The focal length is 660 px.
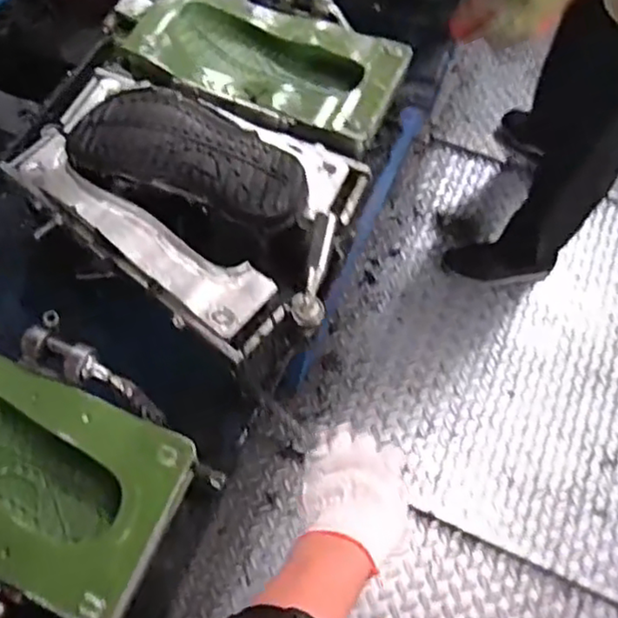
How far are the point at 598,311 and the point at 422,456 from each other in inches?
21.46

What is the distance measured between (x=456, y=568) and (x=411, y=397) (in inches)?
13.27

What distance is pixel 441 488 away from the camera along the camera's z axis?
4.505 ft

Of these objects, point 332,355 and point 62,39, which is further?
point 332,355

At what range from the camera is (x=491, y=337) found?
1528 mm

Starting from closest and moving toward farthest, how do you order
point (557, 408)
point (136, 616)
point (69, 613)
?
1. point (69, 613)
2. point (136, 616)
3. point (557, 408)

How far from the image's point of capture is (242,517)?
664 millimetres

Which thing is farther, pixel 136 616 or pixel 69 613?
pixel 136 616

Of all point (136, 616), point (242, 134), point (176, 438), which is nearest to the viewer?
point (176, 438)

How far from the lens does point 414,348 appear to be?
4.937 ft

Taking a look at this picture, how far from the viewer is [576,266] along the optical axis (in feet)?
5.348

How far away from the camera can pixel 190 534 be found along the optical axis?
27.30 inches

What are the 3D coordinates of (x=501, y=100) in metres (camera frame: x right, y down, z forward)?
(0.517, -0.575, 1.855)

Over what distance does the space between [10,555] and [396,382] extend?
102.9 cm

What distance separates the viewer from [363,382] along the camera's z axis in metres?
1.462

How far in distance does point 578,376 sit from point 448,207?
1.631 ft

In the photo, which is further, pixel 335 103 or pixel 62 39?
pixel 62 39

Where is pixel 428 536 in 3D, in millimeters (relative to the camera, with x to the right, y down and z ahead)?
(223, 439, 1337)

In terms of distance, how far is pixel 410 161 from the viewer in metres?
1.715

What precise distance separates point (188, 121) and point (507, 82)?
141.1 cm

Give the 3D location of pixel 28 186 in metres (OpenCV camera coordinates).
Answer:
(-0.321, -0.140, 0.708)

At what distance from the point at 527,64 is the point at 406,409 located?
1.080 meters

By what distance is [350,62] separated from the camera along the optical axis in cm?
81.2
